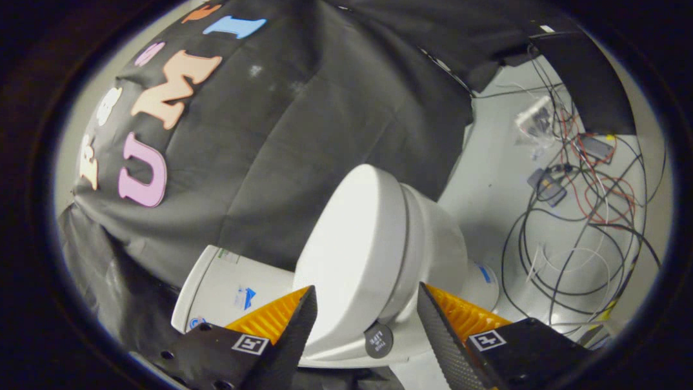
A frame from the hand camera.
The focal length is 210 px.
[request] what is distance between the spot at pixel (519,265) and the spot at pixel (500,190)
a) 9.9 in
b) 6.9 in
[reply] a
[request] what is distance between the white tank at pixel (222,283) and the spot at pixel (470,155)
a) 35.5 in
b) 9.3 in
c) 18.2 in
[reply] a
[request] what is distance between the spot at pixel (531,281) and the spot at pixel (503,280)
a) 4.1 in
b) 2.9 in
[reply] b
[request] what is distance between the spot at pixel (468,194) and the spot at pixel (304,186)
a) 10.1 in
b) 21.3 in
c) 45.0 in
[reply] b
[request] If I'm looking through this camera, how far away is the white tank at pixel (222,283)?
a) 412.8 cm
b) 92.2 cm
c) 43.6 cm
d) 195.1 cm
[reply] c
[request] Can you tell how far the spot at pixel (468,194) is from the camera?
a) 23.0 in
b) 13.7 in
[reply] a
